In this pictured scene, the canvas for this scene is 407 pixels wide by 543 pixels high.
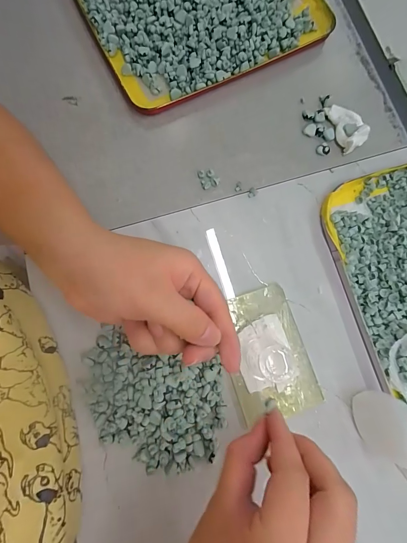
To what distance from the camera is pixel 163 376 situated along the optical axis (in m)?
0.261

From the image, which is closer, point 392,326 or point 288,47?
point 392,326

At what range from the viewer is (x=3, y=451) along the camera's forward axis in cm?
20.8

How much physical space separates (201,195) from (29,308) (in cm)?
18.4

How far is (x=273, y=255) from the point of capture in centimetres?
29.8

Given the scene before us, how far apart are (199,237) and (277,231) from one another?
0.246 ft

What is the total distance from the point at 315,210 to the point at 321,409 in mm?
176

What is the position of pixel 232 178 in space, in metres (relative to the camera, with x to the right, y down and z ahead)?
(0.028, -0.095, 0.306)

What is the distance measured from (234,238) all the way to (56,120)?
22.3 centimetres

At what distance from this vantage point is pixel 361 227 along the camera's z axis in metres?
0.297

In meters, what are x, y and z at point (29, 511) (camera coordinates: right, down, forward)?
(-0.110, 0.148, 0.206)

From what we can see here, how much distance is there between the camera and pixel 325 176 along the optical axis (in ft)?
1.023

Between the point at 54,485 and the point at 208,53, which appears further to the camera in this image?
the point at 208,53

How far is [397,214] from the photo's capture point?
29.8 cm

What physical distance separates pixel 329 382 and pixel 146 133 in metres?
0.292

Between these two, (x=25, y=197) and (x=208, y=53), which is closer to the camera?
(x=25, y=197)

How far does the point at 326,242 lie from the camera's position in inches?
11.64

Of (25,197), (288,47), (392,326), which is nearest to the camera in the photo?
(25,197)

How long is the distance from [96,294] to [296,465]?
14.4 cm

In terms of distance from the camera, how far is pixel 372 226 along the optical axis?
29.7cm

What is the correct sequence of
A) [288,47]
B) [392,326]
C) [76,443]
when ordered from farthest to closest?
1. [288,47]
2. [392,326]
3. [76,443]

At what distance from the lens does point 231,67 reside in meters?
0.303

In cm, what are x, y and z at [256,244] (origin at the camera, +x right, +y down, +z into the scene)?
(5.0, -2.8, 29.9)
